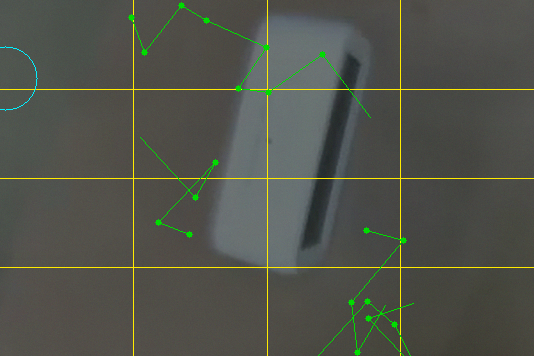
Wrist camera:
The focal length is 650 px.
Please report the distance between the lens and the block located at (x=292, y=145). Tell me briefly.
Maybe 32.4 centimetres.

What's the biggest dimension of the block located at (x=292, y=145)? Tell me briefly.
Around 13.2 centimetres long.

